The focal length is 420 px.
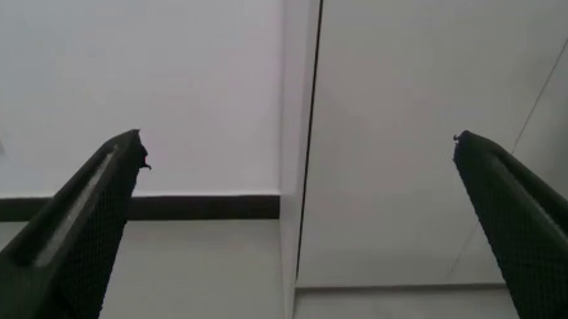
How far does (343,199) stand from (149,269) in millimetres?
506

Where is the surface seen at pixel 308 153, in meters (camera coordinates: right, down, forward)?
(0.028, -0.007, 0.515)

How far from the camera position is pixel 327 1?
395 mm

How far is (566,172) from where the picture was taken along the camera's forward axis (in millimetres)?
574

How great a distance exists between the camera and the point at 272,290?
858 mm

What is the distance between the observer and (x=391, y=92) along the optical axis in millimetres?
469

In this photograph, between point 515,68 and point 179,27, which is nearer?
point 515,68

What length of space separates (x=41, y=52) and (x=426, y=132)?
64.4 centimetres

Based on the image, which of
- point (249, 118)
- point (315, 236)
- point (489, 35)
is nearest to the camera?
point (489, 35)

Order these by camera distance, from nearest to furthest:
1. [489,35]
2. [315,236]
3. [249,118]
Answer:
[489,35]
[315,236]
[249,118]

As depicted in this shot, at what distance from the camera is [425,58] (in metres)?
0.445

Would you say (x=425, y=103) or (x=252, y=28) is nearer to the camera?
(x=425, y=103)

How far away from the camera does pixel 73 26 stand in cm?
67.6

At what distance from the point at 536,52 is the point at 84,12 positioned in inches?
25.61

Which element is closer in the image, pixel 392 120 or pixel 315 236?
pixel 392 120

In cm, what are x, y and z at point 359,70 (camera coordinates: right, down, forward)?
(7.9, -9.5, 44.6)

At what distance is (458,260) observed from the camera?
70.2 centimetres

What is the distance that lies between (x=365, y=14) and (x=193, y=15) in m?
0.375

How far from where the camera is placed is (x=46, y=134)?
2.622 feet

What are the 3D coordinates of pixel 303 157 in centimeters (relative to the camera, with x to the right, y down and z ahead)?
(2.2, -0.2, 51.7)

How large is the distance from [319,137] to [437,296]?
552 mm

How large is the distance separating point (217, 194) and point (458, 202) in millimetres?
522

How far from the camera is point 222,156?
0.868m
